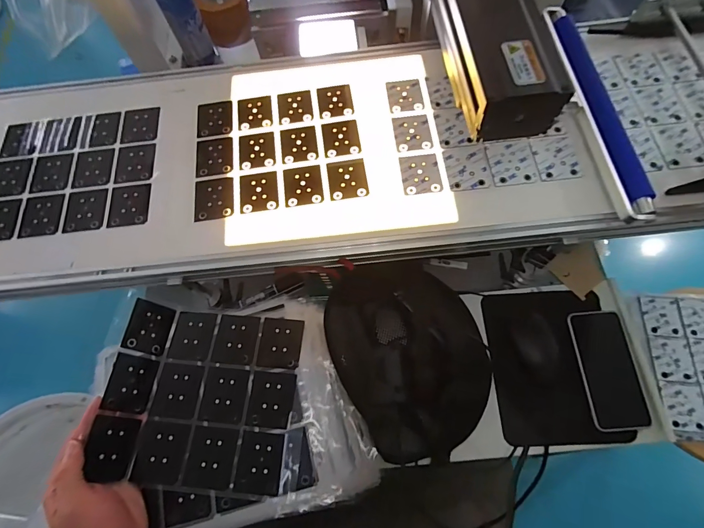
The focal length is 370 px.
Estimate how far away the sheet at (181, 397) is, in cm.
45.4
